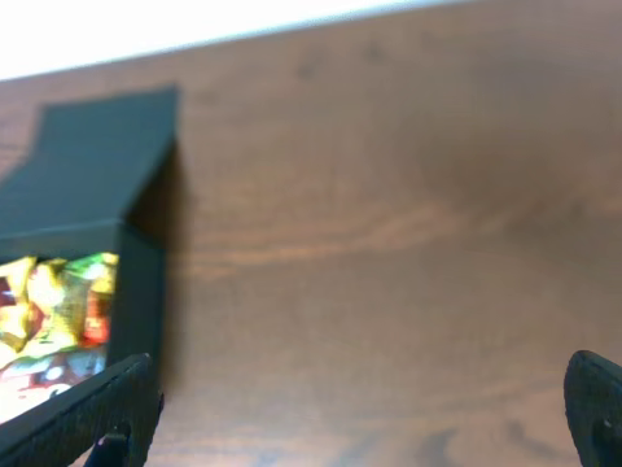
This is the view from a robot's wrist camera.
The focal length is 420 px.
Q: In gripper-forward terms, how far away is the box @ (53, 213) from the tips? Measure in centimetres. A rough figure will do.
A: 32 centimeters
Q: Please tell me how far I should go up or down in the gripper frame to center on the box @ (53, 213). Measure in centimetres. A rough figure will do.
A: down: 9 centimeters
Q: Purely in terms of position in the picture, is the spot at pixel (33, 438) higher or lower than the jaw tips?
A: lower
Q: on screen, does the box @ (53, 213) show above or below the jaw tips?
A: above
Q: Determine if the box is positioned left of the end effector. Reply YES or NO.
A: YES
